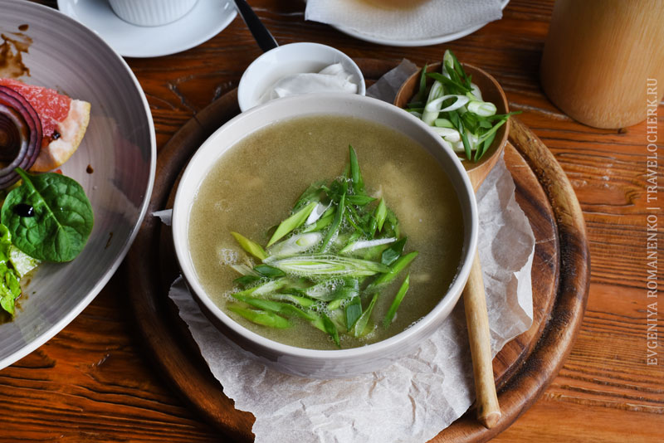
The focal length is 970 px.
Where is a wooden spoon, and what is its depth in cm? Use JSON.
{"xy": [476, 272], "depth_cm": 50.9}
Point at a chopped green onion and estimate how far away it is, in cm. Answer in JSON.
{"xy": [329, 265], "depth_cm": 47.6}
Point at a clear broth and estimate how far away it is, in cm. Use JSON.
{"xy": [290, 172], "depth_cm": 51.0}
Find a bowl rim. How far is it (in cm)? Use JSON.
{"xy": [304, 352], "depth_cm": 44.3}
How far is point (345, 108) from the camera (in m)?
0.518
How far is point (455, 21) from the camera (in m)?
0.663
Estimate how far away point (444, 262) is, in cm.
48.0
